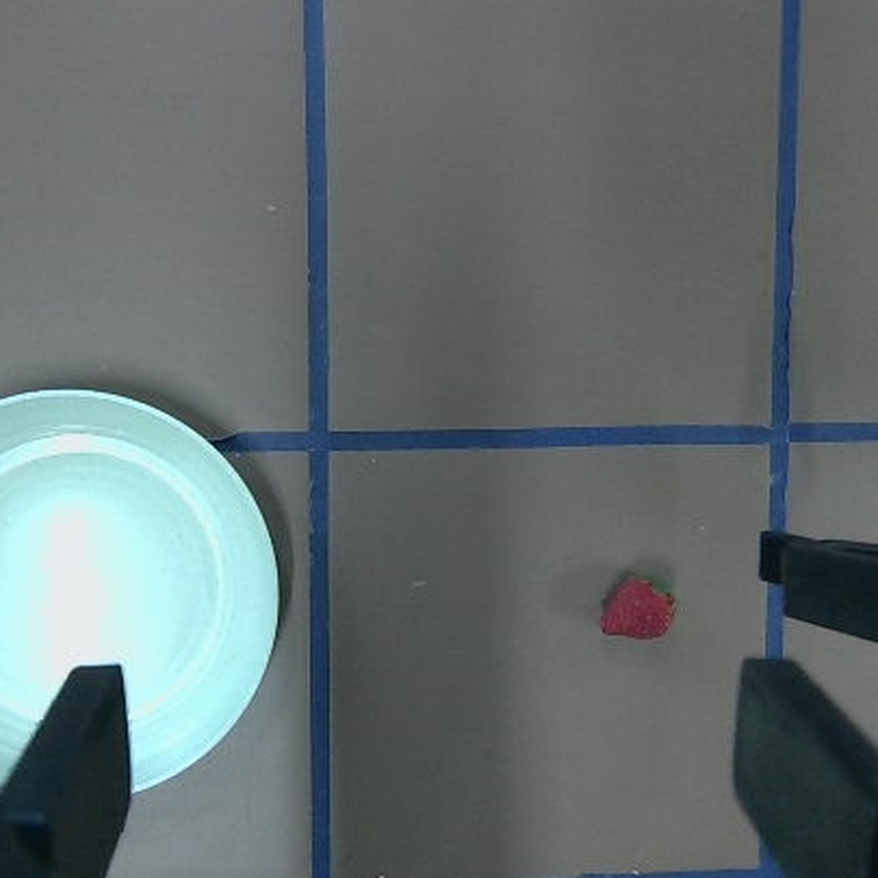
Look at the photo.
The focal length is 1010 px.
the plate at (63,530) approach depth from the gripper tips (millimeters): 326
the plate L/R of the gripper: left
